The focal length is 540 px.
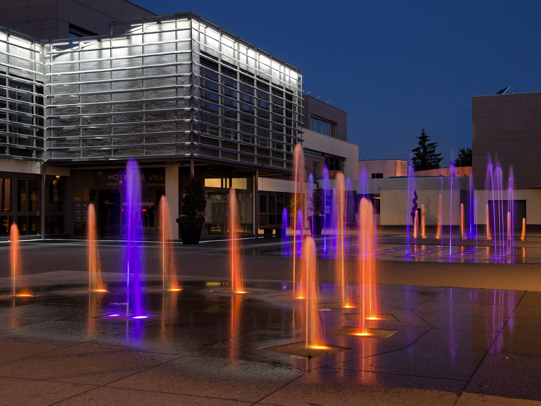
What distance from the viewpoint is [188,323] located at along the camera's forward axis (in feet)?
23.7

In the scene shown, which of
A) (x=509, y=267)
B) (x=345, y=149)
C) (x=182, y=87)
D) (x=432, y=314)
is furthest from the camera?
(x=345, y=149)

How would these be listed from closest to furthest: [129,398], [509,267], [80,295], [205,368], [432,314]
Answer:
1. [129,398]
2. [205,368]
3. [432,314]
4. [80,295]
5. [509,267]

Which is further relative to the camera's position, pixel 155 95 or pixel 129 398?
pixel 155 95

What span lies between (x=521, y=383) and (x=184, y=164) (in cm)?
2107

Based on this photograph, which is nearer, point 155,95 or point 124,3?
point 155,95

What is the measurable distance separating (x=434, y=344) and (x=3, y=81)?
23928 mm

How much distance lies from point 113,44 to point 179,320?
2026cm

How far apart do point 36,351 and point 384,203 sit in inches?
1765

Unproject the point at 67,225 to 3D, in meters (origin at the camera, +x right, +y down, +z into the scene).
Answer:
(-10.18, 1.12, 27.22)

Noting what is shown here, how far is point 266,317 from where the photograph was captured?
753cm

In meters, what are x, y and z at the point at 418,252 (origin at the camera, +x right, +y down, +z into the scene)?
(5.36, 1.79, 19.29)

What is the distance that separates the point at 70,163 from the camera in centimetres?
2565

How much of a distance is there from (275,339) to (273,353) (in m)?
0.59

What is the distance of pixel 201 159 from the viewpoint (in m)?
23.4

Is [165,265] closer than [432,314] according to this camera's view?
No

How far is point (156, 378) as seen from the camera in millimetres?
4853

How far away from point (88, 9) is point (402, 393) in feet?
97.1

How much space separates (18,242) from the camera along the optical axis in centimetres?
2378

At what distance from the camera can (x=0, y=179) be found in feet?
79.3

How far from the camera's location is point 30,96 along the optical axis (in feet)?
82.5

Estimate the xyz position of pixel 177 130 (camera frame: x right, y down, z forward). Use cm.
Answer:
(-400, -312, 2313)

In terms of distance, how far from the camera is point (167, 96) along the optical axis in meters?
23.5
